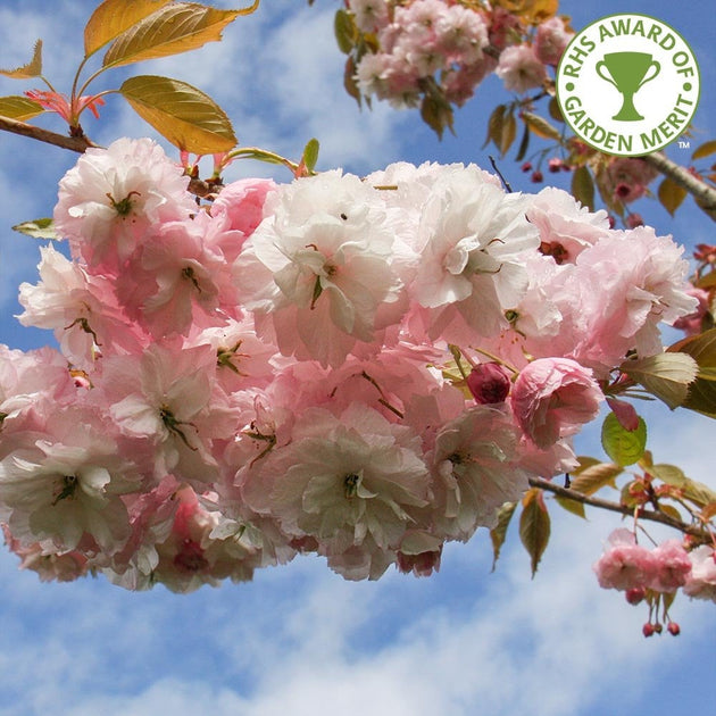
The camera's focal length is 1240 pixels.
The z-distance from the camera to the pink cherry blossom located at column 119, row 199 is 42.8 cm.
The z-distance from the camera to the young reddish leaf located at column 181, row 114 is 50.1 cm.
The z-distance from the camera to the pink flower bud located at column 489, row 383 is 43.6 cm.
The z-distance from the camera to point column 227, row 565 is 73.3 cm.
